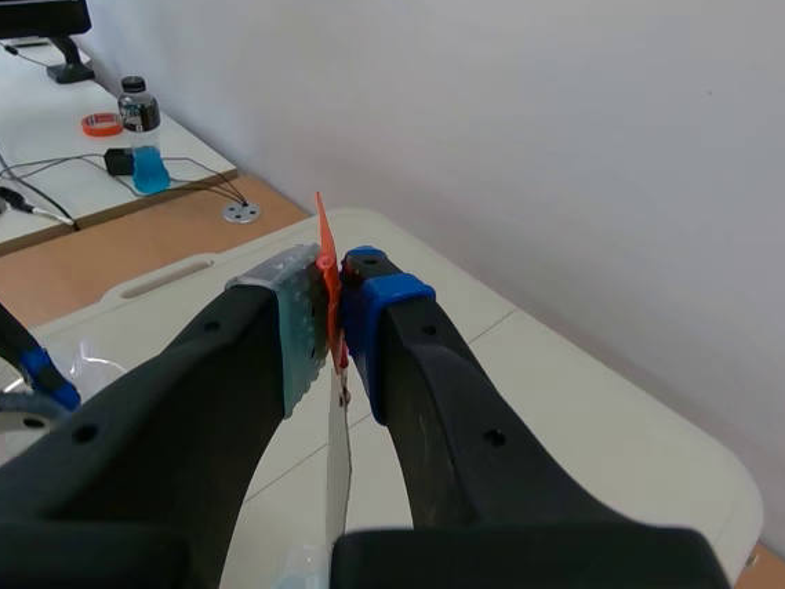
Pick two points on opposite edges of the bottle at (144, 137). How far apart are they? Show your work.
Real size ≈ 22.4 cm
Opposite edges: (132, 76), (156, 192)
Apparent size = √((156 - 132)² + (192 - 76)²) = 118 px
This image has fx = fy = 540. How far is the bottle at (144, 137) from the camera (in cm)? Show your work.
Depth = focal length × real size / apparent size = 540 × 22.4 / 118 = 102.5 cm
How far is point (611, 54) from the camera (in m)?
0.557
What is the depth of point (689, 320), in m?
0.605
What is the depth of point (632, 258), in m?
0.626
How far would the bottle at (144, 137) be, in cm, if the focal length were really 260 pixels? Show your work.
Depth = focal length × real size / apparent size = 260 × 22.4 / 118 = 49.4 cm
